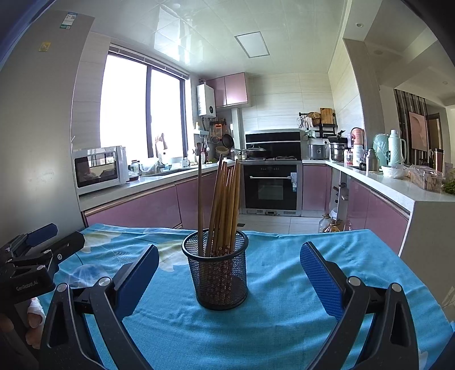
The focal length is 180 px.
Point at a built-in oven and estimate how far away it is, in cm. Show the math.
Location: (270, 185)
Edges: (271, 160), (271, 214)
Size in pixels = 214 - 160 = 54 px
Physical size ≈ 77.8 cm
Depth = focal length * physical size / size in pixels = 180 * 77.8 / 54 = 259.3 cm
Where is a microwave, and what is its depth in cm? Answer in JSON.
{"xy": [99, 169], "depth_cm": 82.6}
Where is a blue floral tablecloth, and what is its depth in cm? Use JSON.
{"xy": [284, 327], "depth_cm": 16.7}
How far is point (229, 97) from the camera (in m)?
2.548
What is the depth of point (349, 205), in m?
1.075
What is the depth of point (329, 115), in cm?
222.7
